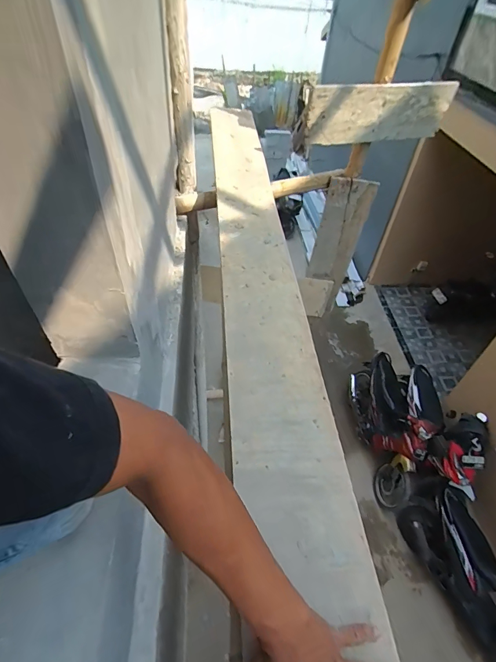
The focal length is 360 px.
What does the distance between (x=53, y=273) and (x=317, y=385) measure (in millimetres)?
438

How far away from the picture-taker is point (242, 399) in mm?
600

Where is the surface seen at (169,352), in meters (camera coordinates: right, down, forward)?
(-0.190, 0.051, 0.876)

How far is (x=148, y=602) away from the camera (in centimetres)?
53.4

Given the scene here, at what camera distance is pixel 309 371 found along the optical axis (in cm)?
65.3

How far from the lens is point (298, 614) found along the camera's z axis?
0.34 m

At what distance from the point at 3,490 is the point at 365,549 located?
0.44m

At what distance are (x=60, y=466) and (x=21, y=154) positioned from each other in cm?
28.6

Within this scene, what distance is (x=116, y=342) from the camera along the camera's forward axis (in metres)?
0.53

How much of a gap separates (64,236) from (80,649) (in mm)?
401

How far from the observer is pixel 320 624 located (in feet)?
1.18

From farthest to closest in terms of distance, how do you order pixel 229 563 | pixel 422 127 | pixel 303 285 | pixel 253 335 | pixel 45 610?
pixel 303 285, pixel 422 127, pixel 253 335, pixel 45 610, pixel 229 563

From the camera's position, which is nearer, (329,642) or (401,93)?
(329,642)

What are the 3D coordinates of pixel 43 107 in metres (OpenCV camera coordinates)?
(-0.168, -0.184, 0.297)

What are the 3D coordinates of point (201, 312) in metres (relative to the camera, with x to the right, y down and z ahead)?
(-0.286, -0.112, 2.215)

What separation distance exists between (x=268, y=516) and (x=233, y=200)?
2.766 feet

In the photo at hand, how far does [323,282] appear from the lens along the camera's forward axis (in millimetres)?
1761

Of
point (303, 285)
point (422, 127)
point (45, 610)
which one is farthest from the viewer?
point (303, 285)

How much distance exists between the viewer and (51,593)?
353 mm

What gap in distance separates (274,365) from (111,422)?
1.432 feet

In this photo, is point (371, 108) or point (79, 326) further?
point (371, 108)

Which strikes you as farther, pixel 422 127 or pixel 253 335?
pixel 422 127

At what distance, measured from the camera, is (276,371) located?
648 mm
